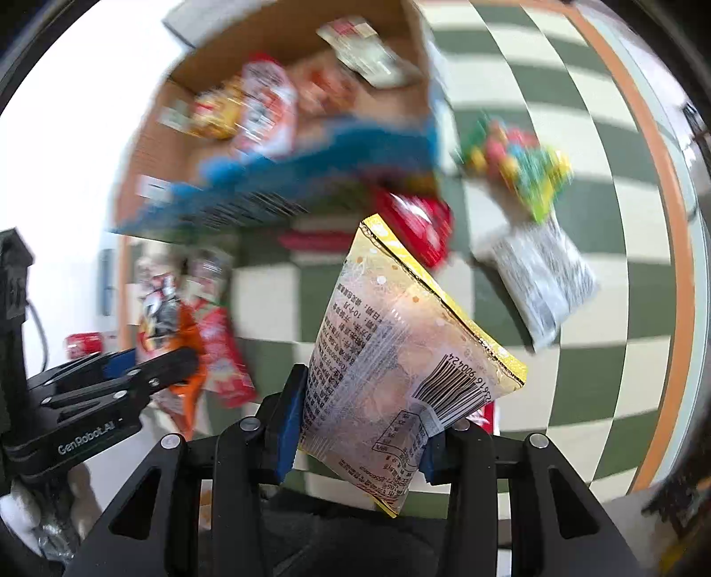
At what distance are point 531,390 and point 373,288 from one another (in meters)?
0.18

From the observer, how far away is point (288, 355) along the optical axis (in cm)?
25.3

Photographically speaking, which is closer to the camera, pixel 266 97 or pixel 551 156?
pixel 551 156

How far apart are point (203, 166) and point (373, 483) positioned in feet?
1.26

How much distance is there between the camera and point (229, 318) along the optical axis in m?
0.28

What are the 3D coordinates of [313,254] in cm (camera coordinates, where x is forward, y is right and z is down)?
(24.1, -3.8, -3.9)

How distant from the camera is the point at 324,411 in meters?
0.09

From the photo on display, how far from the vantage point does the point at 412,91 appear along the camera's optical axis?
0.645 feet

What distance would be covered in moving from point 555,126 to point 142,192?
44.5 centimetres

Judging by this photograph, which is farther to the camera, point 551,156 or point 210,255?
point 210,255

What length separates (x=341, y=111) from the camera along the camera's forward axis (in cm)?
22.4

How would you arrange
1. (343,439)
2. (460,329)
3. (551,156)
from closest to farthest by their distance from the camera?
(460,329)
(343,439)
(551,156)

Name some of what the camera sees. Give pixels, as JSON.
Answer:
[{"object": "clear pouch", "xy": [400, 351]}]

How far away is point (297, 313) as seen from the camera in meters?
0.25

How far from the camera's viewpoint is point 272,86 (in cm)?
24.2

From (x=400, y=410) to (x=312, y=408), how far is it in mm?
33

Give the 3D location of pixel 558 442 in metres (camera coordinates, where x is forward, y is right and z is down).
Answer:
(0.160, 0.174, 0.124)

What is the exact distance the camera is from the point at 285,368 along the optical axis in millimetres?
255
